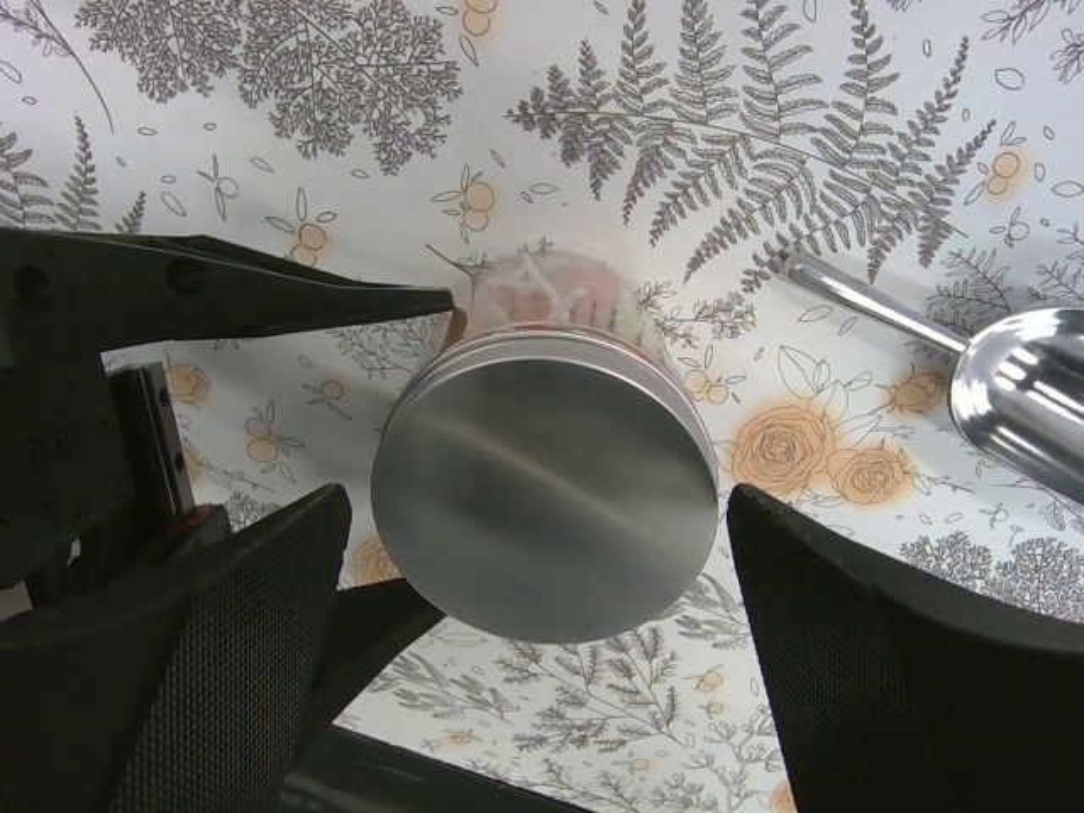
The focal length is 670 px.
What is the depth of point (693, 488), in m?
0.15
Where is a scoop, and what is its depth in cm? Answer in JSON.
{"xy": [1018, 380], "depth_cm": 22.7}
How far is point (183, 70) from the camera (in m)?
0.21
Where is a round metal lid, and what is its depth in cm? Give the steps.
Position in the image: (547, 503)
Opposite edges: (373, 500), (715, 500)
Apparent span = 715 - 373 = 342 px
True span ≈ 8.2 cm
Depth = focal length · true span / apparent span = 670 · 8.2 / 342 = 16.1 cm
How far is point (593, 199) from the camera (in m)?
0.23
